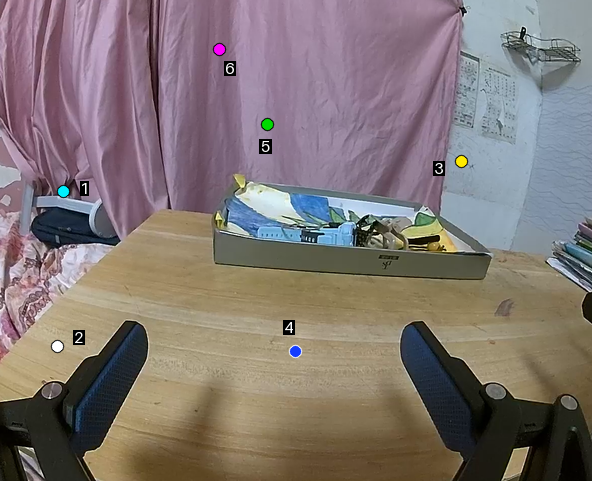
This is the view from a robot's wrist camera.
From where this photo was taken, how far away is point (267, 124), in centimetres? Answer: 90.5 centimetres.
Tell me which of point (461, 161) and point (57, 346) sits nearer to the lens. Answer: Point (57, 346).
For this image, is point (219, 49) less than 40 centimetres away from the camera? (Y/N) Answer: N.
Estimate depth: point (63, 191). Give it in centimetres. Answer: 87.8 centimetres.
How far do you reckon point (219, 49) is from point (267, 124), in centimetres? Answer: 28.8 centimetres.
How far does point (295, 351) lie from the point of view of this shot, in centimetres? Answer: 20.8 centimetres.
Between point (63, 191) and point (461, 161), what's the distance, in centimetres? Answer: 146.1 centimetres.
